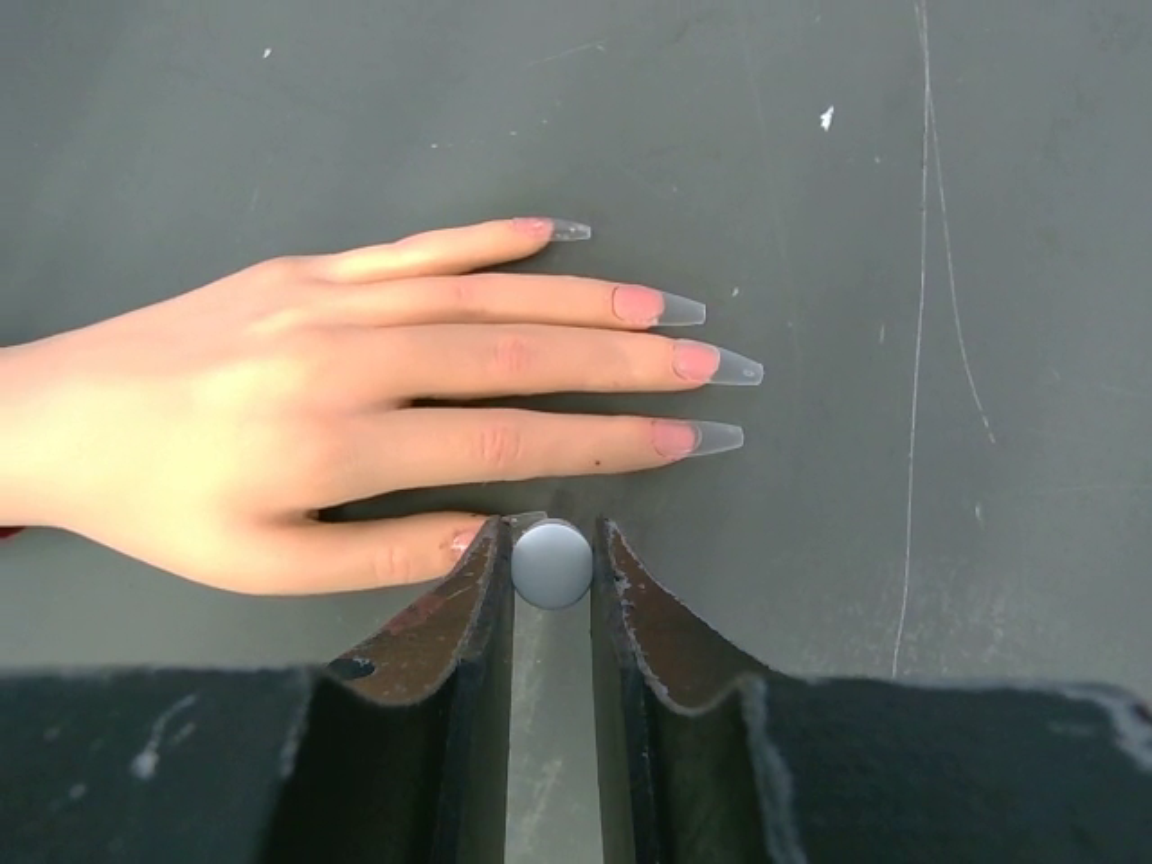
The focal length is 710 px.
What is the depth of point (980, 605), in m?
0.159
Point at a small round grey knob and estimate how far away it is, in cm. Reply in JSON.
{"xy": [549, 553], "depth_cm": 12.7}
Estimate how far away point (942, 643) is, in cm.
15.9
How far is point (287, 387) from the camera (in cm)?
16.0
